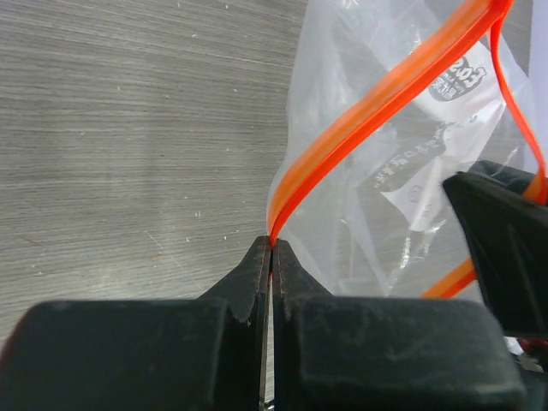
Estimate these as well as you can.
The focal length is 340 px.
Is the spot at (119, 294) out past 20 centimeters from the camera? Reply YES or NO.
YES.

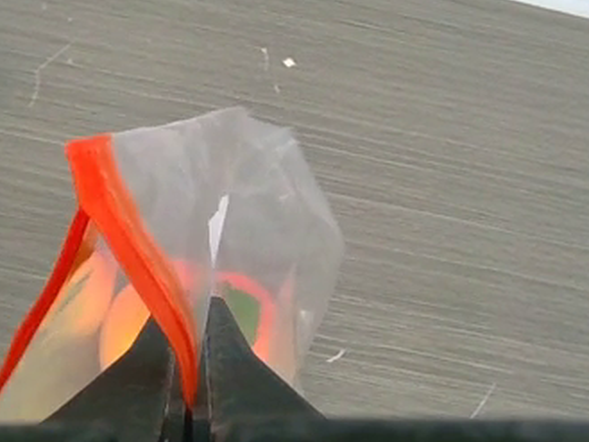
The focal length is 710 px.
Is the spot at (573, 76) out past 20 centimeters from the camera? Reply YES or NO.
YES.

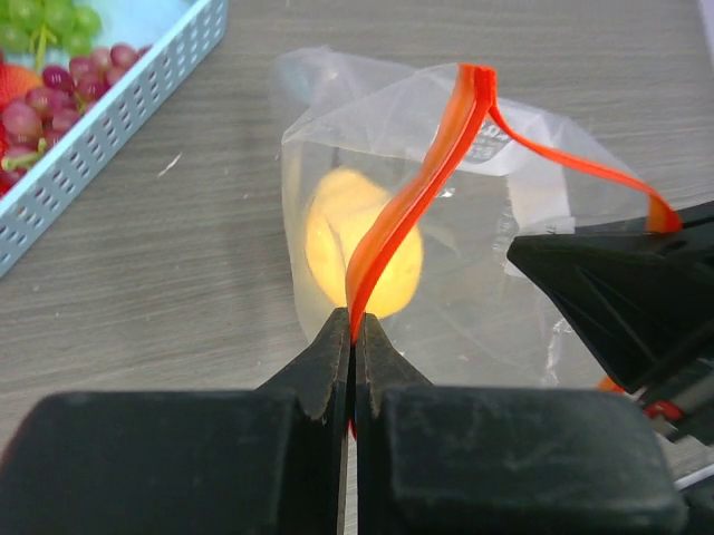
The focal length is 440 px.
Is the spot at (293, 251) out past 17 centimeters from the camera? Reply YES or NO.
YES.

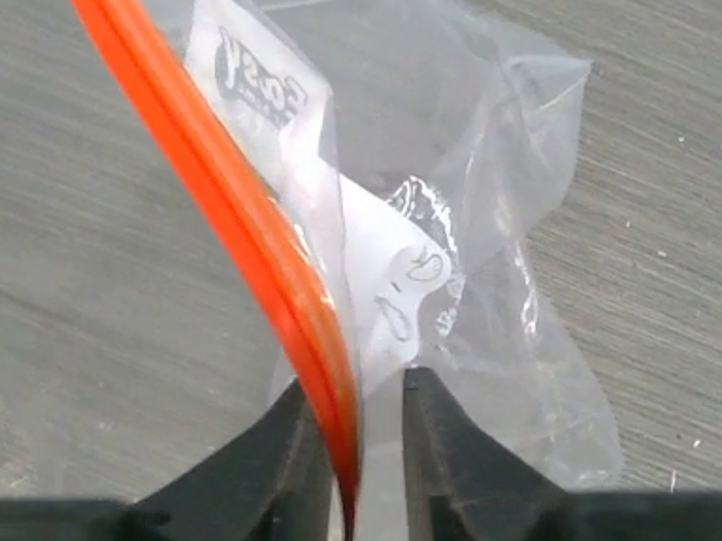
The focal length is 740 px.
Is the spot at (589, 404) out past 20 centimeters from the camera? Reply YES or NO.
YES.

